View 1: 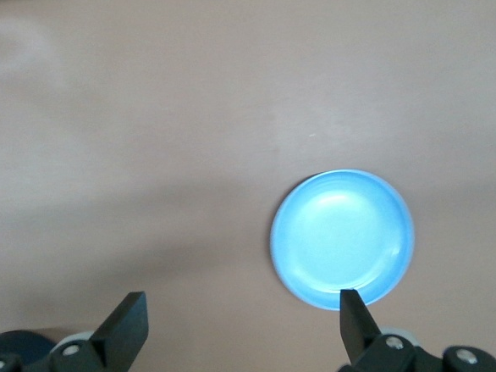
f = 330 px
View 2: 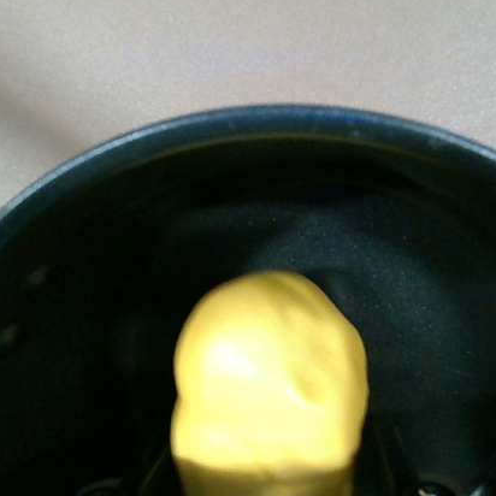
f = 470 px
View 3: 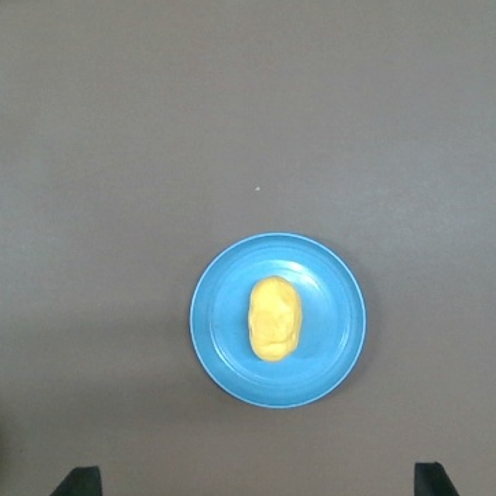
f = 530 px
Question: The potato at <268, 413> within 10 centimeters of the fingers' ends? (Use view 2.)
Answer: Yep.

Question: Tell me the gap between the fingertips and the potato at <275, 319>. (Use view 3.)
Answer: 39.4 centimeters.

